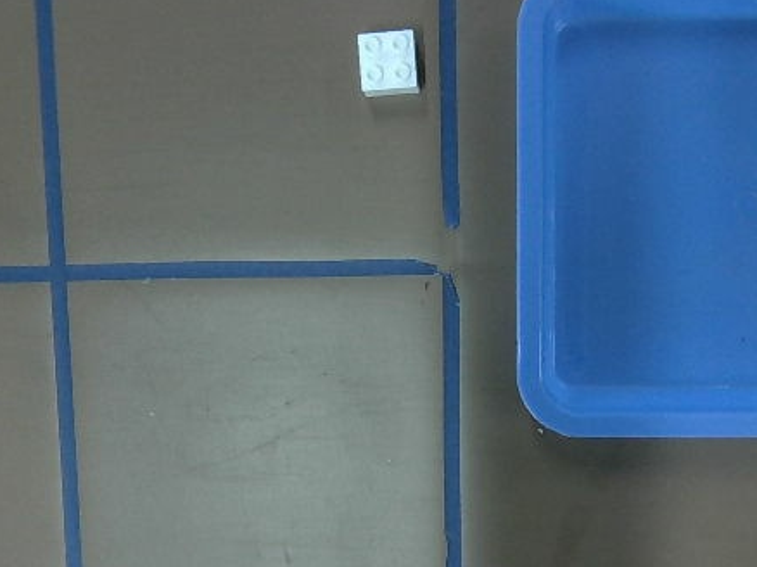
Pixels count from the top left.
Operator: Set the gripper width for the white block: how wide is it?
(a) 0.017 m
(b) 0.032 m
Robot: b
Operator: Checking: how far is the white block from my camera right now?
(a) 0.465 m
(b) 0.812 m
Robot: a
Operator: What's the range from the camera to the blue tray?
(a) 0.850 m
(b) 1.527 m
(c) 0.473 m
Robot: c
